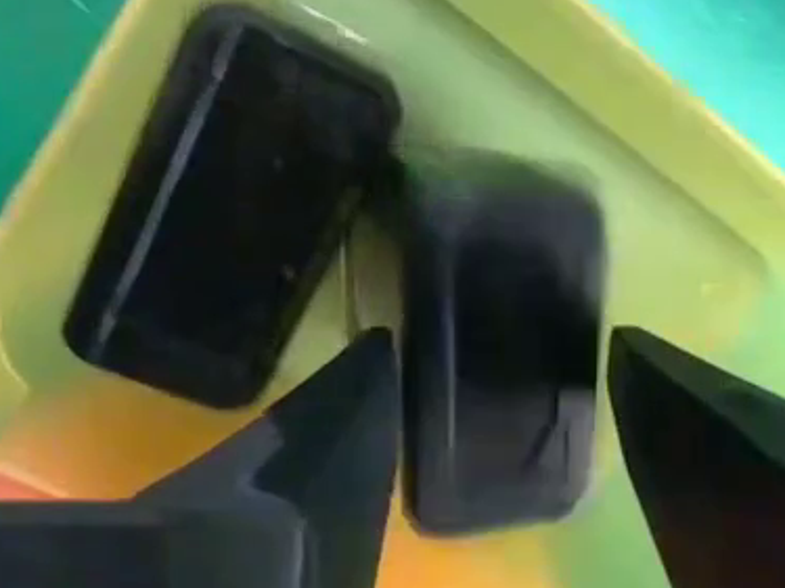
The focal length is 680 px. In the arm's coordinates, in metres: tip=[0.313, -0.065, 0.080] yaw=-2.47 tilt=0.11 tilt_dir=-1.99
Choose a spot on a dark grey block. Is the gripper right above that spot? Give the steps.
Dark grey block: pixel (488, 333)
Going straight down, the gripper lands at: (512, 356)
Error right in the picture ≈ -0.005 m
Error up in the picture ≈ 0.005 m
Picture right, in the arm's axes = (cos(yaw), sin(yaw)) = (cos(-2.47), sin(-2.47)) = (-0.783, -0.622)
Picture up, in the arm's axes = (-sin(yaw), cos(yaw)) = (0.622, -0.783)
Move = error right · picture right + error up · picture up = -0.005 · (-0.783, -0.622) + 0.005 · (0.622, -0.783) = (0.007, -0.001) m
New position = tip + move = (0.313, -0.065) + (0.007, -0.001) = (0.320, -0.066) m
Length of the move = √(0.007² + (-0.001)²) = 0.007 m
Lined up (within 0.02 m)? 0.007 < 0.02, so yes
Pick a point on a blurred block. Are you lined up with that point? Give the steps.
Blurred block: pixel (488, 383)
Going straight down, the gripper lands at: (512, 356)
Error right in the picture ≈ -0.005 m
Error up in the picture ≈ -0.003 m
Picture right, in the arm's axes = (cos(yaw), sin(yaw)) = (cos(-2.47), sin(-2.47)) = (-0.783, -0.622)
Picture up, in the arm's axes = (-sin(yaw), cos(yaw)) = (0.622, -0.783)
Move = error right · picture right + error up · picture up = -0.005 · (-0.783, -0.622) + (-0.003) · (0.622, -0.783) = (0.002, 0.005) m
New position = tip + move = (0.313, -0.065) + (0.002, 0.005) = (0.315, -0.060) m
Length of the move = √(0.002² + 0.005²) = 0.005 m
Lined up (within 0.02 m)? 0.005 < 0.02, so yes
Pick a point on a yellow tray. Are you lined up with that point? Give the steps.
Yellow tray: pixel (773, 220)
Going straight down, the gripper lands at: (512, 356)
Error right in the picture ≈ 0.098 m
Error up in the picture ≈ -0.005 m (measured parallel to the ground, though from here the point appears above the landing spot)
Picture right, in the arm's axes = (cos(yaw), sin(yaw)) = (cos(-2.47), sin(-2.47)) = (-0.783, -0.622)
Picture up, in the arm's axes = (-sin(yaw), cos(yaw)) = (0.622, -0.783)
Move = error right · picture right + error up · picture up = 0.098 · (-0.783, -0.622) + (-0.005) · (0.622, -0.783) = (-0.080, -0.057) m
New position = tip + move = (0.313, -0.065) + (-0.080, -0.057) = (0.233, -0.122) m
Length of the move = √((-0.080)² + (-0.057)²) = 0.098 m
Lined up (within 0.02 m)? 0.098 ≥ 0.02, so no
